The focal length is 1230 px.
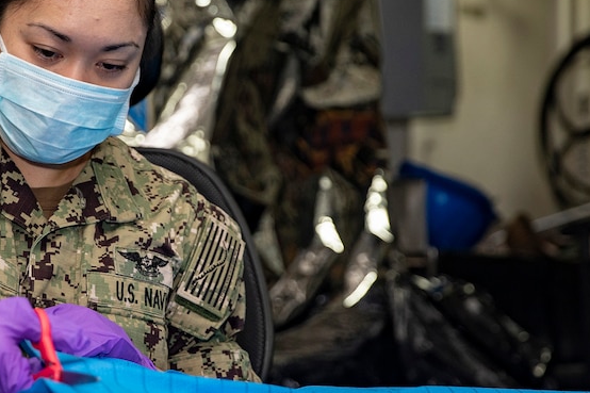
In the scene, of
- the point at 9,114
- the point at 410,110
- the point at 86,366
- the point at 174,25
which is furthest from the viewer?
the point at 410,110

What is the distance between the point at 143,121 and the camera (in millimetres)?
2487

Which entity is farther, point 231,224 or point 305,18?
point 305,18

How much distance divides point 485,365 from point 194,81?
1058 millimetres

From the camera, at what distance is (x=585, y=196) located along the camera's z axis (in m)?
5.67

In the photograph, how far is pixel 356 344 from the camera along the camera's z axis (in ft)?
9.78

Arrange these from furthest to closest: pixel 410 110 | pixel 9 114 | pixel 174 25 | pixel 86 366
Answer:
pixel 410 110 > pixel 174 25 > pixel 9 114 > pixel 86 366

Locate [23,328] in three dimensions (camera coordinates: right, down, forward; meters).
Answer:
(-0.24, 0.12, 1.09)

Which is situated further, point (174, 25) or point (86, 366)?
point (174, 25)

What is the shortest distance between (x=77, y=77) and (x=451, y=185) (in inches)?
109

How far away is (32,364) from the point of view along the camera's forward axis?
1074mm

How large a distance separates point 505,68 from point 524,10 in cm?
34

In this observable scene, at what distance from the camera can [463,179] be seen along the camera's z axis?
17.6ft

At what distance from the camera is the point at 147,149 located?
1.74 m

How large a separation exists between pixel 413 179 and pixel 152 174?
1972 mm

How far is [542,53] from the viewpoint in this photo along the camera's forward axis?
19.6ft

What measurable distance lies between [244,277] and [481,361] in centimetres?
164

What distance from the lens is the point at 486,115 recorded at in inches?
218

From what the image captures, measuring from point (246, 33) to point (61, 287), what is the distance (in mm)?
1483

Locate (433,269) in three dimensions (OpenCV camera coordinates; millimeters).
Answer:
(374, 198, 3357)

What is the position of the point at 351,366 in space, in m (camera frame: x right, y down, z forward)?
(0.14, 0.41, 3.00)

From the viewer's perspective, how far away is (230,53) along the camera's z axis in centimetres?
281

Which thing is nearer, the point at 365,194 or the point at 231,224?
the point at 231,224
